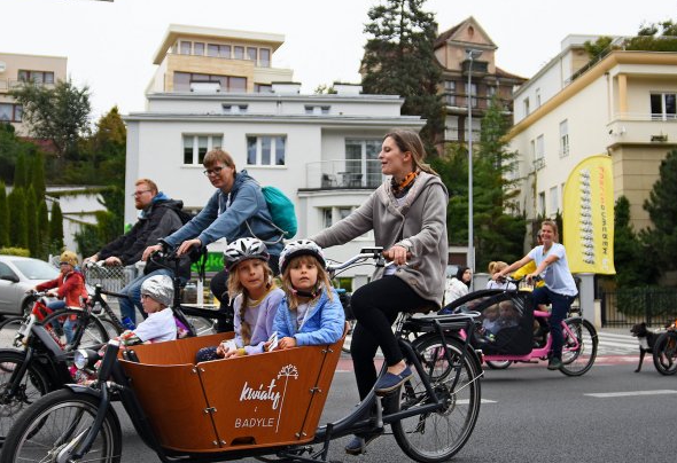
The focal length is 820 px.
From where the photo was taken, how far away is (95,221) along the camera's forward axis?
164 feet

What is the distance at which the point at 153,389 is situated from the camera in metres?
4.04

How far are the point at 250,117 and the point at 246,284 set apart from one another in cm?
3777

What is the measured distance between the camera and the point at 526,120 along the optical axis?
4958 cm

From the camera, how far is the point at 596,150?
38975 millimetres

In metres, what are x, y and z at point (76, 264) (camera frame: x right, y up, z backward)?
(-3.09, -0.39, -9.68)

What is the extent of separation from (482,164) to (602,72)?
10.6 meters

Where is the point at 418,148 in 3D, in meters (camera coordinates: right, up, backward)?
(0.52, 0.55, -5.43)

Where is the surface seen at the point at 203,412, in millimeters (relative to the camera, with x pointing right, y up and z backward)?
(-664, -889, -4045)

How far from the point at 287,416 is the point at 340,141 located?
40.0m

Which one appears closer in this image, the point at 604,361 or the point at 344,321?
the point at 344,321

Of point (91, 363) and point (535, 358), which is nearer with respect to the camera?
point (91, 363)

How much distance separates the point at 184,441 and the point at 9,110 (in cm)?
8052

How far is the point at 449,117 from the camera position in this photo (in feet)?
232

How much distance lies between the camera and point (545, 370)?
1220 centimetres

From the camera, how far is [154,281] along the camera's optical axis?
564 centimetres

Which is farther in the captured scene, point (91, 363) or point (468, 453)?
point (468, 453)

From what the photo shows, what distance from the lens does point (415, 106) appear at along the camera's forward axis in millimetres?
57577

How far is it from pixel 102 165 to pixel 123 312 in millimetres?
51772

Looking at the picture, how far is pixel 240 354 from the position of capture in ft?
14.6

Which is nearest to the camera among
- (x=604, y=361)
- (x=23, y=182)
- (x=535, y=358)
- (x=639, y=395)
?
(x=639, y=395)

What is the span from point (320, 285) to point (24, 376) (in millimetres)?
2439

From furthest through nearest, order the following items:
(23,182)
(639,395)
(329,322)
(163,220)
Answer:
(23,182)
(639,395)
(163,220)
(329,322)
